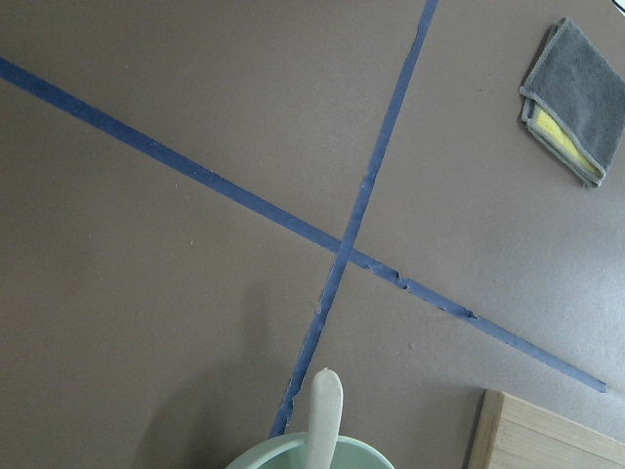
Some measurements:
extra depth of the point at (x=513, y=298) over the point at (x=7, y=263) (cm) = 16.5
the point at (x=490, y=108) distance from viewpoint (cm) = 39.9
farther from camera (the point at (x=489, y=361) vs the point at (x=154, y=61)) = point at (x=489, y=361)
